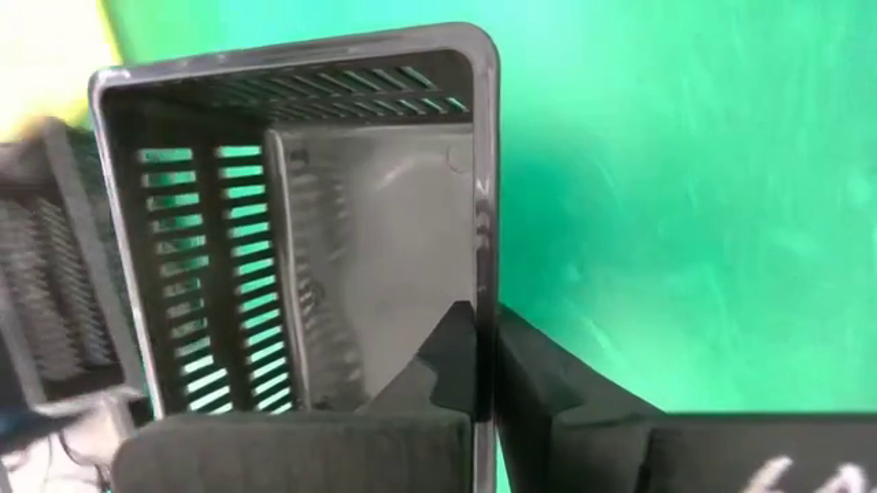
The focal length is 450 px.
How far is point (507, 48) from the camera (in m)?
0.177
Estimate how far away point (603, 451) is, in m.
0.043
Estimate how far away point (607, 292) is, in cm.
17.3
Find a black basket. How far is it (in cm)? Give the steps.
Position in the image: (69, 333)
Endpoints: (28, 140), (80, 395)
Size in the image = sqrt((80 - 28)**2 + (395 - 140)**2) = 260 px
Physical size ~ 15.6 cm
Distance from the camera = focal length * physical size / size in the image = 450 * 15.6 / 260 = 27.0 cm
